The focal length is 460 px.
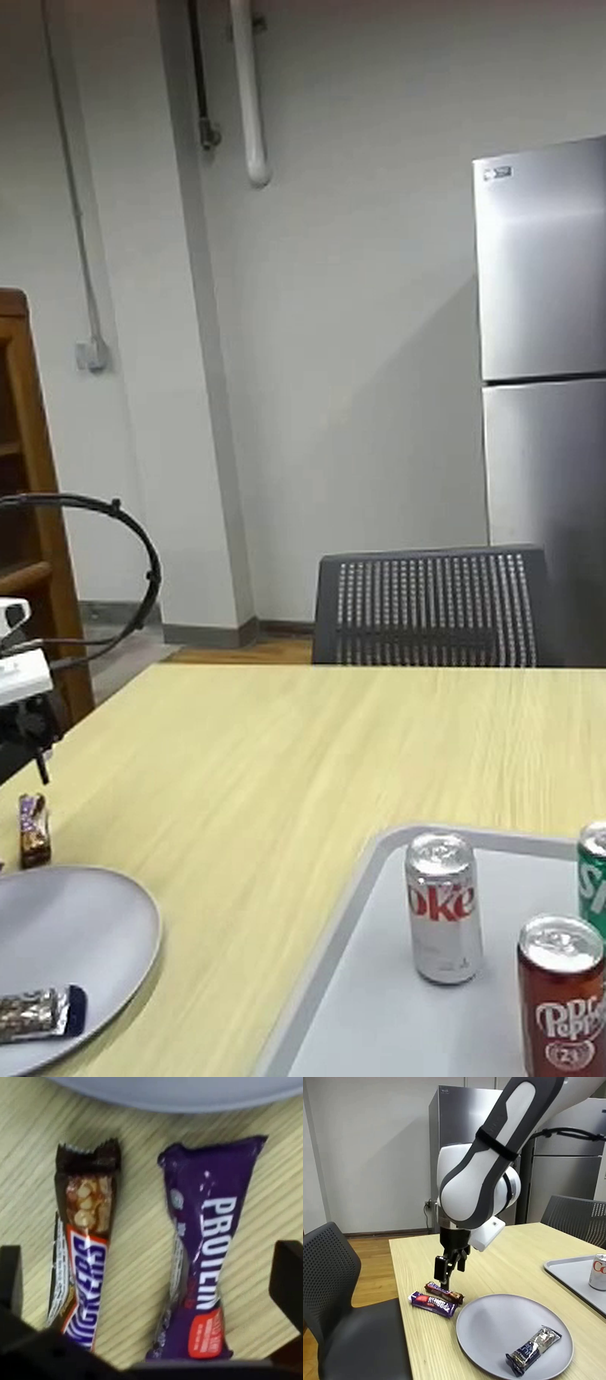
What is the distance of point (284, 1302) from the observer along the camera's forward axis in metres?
0.164

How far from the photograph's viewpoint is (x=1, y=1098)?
0.698 ft

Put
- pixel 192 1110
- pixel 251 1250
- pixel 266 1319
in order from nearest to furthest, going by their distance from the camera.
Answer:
pixel 192 1110
pixel 251 1250
pixel 266 1319

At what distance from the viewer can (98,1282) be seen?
0.233 metres

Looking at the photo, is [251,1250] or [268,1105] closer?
[268,1105]

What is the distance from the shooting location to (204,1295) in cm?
23.5

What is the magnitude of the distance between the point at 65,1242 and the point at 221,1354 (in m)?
0.105

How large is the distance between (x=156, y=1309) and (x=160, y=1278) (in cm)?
2.1

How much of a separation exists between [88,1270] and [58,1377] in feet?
0.481

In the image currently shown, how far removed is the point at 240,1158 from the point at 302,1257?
0.076 meters

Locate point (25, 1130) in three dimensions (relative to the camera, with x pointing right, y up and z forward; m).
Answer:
(-0.062, 0.049, 0.221)

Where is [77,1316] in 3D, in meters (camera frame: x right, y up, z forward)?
(-0.039, -0.046, 0.242)

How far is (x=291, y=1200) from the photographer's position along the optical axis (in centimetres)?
25.5

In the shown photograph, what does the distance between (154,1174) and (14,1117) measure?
2.98 inches

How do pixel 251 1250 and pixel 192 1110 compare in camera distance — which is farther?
pixel 251 1250

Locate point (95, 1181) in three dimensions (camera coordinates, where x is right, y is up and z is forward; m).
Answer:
(-0.026, 0.022, 0.214)

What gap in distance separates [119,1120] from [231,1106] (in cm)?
5.2

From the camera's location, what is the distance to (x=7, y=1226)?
0.801 feet

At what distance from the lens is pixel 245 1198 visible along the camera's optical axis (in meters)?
0.251

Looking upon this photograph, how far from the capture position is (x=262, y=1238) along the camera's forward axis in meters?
0.263

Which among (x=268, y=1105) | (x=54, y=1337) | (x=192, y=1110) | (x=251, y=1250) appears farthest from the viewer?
(x=251, y=1250)

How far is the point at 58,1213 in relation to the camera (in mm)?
229

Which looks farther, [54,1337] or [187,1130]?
[187,1130]
